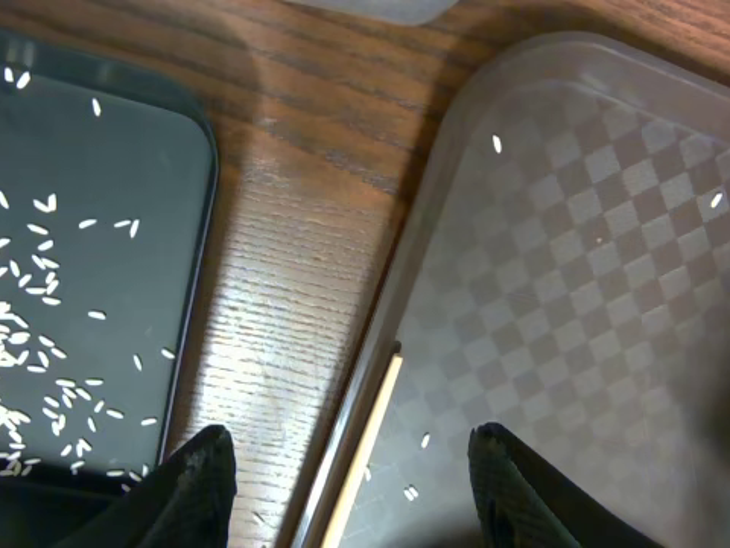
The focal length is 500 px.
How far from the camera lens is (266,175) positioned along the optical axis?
0.617 ft

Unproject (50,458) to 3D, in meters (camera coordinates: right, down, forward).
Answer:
(-0.133, 0.079, 0.205)

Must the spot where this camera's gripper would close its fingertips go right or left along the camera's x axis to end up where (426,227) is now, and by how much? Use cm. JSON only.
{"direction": "right", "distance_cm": 2.7}

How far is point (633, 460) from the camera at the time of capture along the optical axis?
0.235m

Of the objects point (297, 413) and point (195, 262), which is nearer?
point (195, 262)

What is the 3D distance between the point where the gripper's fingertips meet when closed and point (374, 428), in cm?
12.5

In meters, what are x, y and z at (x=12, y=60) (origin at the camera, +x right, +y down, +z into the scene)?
(-0.122, -0.074, 0.166)

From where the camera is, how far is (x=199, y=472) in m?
0.074

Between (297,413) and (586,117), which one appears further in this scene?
(297,413)

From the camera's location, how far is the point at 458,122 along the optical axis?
0.187 meters

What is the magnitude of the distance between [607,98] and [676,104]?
2.8 cm

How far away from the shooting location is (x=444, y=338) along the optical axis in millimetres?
210

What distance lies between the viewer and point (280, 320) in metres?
0.203

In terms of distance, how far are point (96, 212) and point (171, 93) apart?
0.172 feet

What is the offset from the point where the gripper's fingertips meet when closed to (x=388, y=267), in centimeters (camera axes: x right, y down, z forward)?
(1.3, -3.7, 10.7)

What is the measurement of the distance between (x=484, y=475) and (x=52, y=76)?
0.186 metres

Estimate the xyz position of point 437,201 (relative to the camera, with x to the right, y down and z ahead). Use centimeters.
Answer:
(2.8, -2.8, 19.4)

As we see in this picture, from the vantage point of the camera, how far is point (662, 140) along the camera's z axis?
0.198 m

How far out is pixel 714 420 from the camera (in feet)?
0.768

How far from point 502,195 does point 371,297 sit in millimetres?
66

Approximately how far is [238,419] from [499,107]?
166 mm

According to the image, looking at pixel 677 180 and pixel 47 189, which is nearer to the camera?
pixel 47 189

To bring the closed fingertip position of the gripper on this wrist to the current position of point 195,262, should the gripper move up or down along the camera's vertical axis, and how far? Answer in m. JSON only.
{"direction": "up", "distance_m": 0.038}

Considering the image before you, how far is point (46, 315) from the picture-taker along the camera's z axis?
0.189 m

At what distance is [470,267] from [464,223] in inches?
0.73
